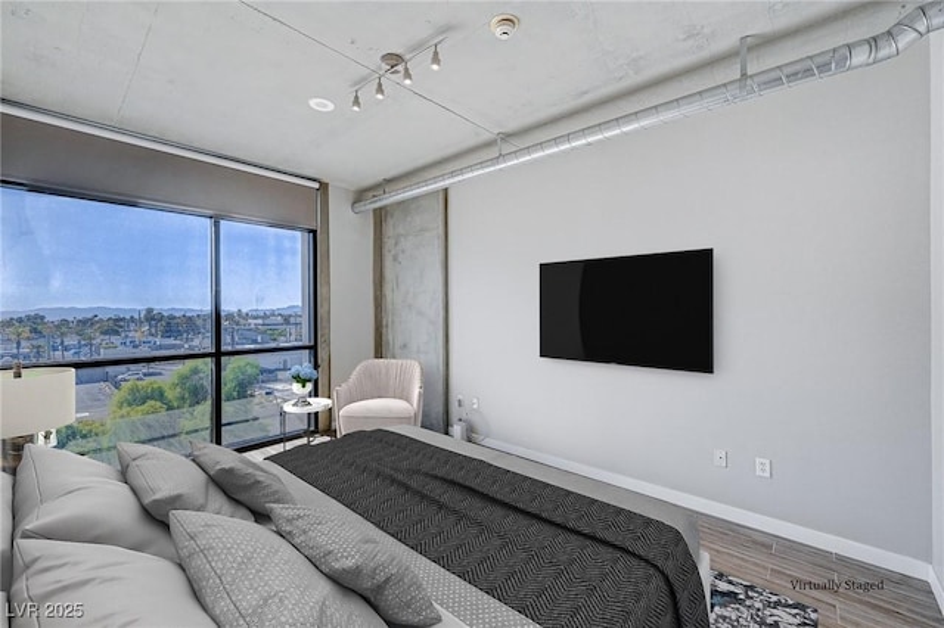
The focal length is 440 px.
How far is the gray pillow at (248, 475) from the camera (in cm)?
159.8
